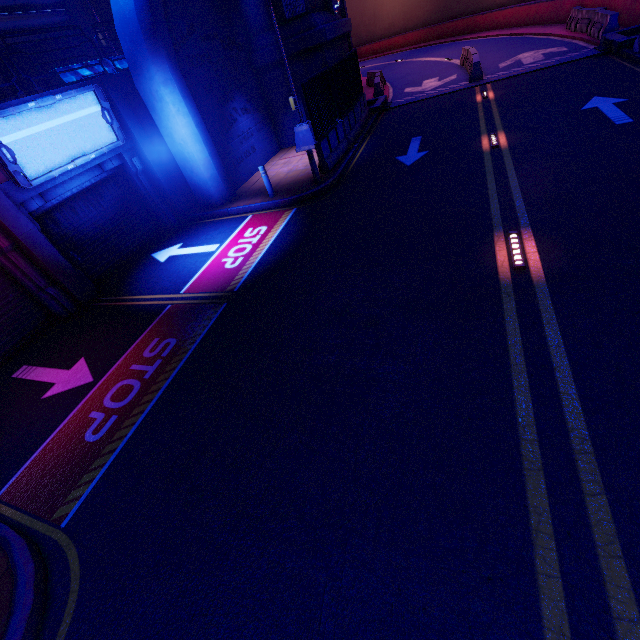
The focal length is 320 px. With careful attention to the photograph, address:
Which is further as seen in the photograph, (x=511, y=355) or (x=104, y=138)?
(x=104, y=138)

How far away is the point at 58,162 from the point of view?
880 cm

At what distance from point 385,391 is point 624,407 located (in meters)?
2.65

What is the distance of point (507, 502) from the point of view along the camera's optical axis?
3223mm

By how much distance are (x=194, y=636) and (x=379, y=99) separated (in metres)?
21.8

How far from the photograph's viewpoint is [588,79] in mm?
11859

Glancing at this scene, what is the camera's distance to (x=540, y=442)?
3533mm

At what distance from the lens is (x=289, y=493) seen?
3891 mm

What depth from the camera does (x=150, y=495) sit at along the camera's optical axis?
14.4 feet

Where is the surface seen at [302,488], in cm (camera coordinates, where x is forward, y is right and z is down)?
(389, -21, 205)

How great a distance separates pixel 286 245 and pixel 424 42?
136 ft

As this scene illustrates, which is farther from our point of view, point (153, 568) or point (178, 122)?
point (178, 122)

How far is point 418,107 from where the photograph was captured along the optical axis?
1588cm

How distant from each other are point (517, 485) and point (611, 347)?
231 centimetres

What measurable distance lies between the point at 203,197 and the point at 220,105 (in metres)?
3.66

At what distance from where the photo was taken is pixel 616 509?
296 centimetres

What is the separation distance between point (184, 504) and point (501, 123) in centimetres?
1401

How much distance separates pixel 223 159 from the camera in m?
12.7

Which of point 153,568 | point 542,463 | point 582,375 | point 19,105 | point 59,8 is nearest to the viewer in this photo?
point 542,463

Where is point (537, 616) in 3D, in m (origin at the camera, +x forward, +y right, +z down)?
(2.61, 1.78, 2.42)

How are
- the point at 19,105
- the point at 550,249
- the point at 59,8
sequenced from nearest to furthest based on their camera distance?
the point at 550,249, the point at 19,105, the point at 59,8

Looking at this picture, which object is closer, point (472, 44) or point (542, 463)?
point (542, 463)

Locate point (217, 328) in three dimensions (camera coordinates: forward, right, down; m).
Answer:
(6.85, -2.19, 0.18)
